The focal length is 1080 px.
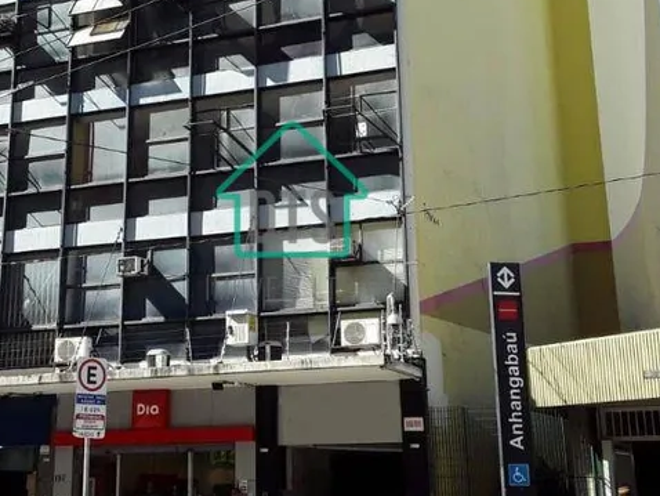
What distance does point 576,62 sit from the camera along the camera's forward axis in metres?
28.9

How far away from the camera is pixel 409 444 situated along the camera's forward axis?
20.0 m

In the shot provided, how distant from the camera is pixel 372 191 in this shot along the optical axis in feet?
69.2

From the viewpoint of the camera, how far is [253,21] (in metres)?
22.4

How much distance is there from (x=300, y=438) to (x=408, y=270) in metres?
3.80

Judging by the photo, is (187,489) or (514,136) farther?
(514,136)

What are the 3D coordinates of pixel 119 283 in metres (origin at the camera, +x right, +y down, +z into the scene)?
(-4.35, 0.74, 22.25)

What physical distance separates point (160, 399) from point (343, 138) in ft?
20.5

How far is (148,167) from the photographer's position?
22.7m

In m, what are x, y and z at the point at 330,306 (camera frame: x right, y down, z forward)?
(0.00, 1.09, 20.77)

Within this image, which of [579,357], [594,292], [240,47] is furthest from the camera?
[594,292]

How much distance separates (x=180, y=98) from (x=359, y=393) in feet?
23.7

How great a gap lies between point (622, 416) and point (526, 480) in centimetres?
489

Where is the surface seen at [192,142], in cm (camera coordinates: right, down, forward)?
(-285, -218, 2233)

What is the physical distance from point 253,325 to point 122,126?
5506 millimetres

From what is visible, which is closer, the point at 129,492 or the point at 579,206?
the point at 129,492

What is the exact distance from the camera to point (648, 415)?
66.0 feet

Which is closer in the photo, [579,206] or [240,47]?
[240,47]

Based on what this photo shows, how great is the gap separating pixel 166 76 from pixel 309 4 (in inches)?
136

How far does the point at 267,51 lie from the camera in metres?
22.3

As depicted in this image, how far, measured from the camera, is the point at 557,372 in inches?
762

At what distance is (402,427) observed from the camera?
2017 centimetres

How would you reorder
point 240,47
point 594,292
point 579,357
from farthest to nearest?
point 594,292 → point 240,47 → point 579,357
